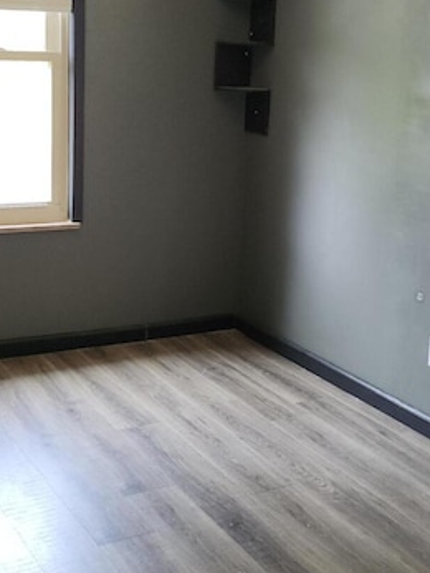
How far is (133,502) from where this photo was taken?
9.90 feet

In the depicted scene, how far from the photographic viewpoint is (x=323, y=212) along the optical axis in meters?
4.18

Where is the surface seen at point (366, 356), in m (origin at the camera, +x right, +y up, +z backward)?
(0.63, -0.29, -3.98)

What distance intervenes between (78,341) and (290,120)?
1.44 metres

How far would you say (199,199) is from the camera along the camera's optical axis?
4601mm

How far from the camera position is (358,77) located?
3.88 metres

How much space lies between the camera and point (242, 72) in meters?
4.56

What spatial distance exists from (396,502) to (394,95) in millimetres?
1571

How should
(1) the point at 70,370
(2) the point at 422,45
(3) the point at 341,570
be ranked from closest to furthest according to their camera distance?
(3) the point at 341,570
(2) the point at 422,45
(1) the point at 70,370

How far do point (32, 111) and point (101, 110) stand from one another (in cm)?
32

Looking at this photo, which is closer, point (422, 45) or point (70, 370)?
point (422, 45)

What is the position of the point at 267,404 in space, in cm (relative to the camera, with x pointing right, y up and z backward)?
(21, -49, -390)

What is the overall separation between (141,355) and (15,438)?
1.08 m

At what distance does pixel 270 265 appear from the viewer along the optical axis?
4.59 m

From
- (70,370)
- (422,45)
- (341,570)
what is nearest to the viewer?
(341,570)

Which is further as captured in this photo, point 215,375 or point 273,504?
point 215,375

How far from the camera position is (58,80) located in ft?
13.6

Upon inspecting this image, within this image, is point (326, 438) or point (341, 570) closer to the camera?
point (341, 570)

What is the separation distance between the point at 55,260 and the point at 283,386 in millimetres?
1194

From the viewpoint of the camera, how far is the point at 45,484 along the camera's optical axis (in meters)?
3.11

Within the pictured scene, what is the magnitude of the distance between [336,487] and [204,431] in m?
0.61

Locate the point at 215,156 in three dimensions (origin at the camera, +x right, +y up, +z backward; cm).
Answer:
(0, 64, -460)

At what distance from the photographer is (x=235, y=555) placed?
9.00 feet
